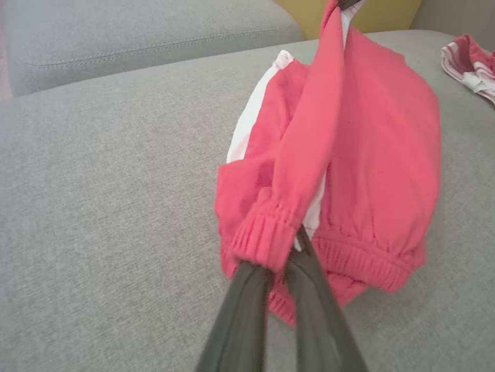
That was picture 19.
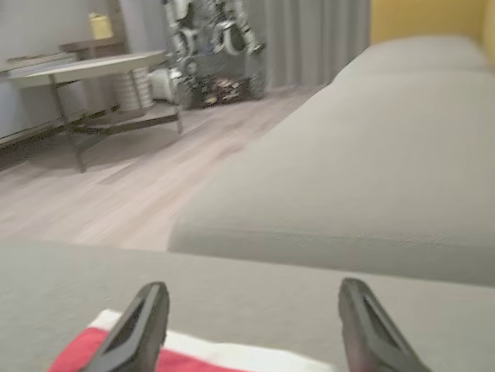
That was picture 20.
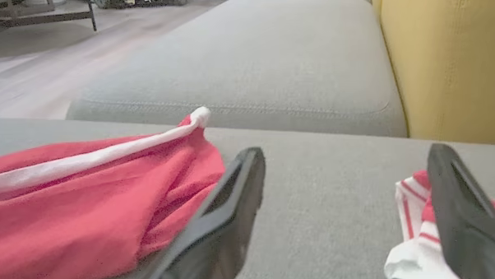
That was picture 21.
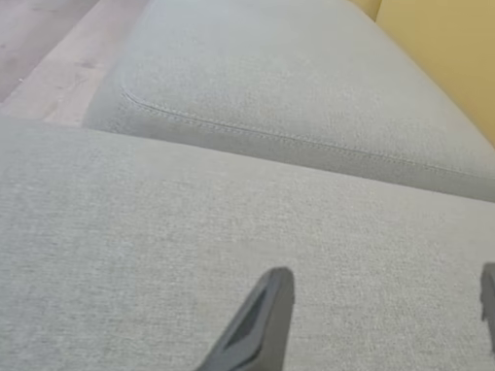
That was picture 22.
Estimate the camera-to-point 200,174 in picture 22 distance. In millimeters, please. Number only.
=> 368
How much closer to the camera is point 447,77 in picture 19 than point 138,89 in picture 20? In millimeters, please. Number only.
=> 3088
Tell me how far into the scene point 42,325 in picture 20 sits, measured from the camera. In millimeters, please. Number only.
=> 330
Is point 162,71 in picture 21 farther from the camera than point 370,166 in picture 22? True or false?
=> true
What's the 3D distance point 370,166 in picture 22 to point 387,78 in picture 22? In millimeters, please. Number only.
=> 249
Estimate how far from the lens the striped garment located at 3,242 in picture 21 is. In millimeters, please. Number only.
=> 275
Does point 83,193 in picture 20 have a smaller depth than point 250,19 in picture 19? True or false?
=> false
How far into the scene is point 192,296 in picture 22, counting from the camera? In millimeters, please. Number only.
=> 244
